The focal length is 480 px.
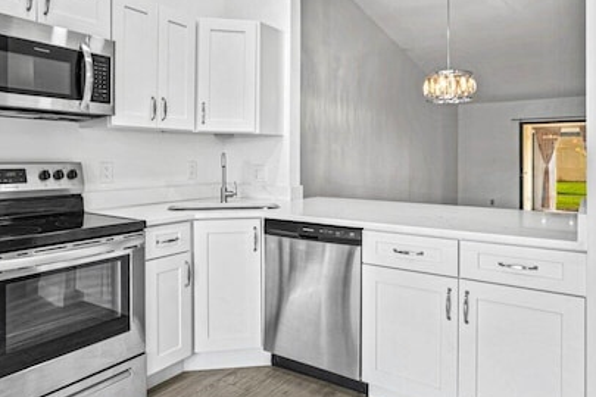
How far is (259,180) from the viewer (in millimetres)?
3436

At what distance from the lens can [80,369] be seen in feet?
7.01

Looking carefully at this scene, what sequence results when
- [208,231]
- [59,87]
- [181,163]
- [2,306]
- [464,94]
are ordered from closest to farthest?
1. [2,306]
2. [59,87]
3. [208,231]
4. [181,163]
5. [464,94]

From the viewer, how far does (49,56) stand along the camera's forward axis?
7.13 ft

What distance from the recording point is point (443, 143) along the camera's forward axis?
745 centimetres

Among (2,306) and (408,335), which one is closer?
(2,306)

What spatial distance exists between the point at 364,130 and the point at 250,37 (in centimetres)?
226

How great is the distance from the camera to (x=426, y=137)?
268 inches

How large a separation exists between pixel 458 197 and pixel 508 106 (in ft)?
5.39

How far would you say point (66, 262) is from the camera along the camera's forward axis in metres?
2.04

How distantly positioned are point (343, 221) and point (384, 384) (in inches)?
31.9

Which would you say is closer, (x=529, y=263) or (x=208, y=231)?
(x=529, y=263)

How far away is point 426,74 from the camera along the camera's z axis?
6529 millimetres

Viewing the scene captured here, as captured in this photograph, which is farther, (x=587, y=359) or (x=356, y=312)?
(x=356, y=312)

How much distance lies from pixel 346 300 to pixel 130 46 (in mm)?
1764

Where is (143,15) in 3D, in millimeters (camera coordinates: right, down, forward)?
(-857, -1019, 2615)

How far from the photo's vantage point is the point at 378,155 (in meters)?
5.37

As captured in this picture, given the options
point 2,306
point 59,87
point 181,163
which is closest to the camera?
point 2,306

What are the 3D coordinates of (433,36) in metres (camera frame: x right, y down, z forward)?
(1.60, -1.93, 5.62)

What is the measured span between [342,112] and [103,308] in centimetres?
304

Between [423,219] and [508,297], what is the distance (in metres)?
0.57

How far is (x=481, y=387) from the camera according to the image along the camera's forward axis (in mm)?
2151

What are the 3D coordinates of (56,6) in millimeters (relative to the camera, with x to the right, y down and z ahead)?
(-1139, -908, 2217)
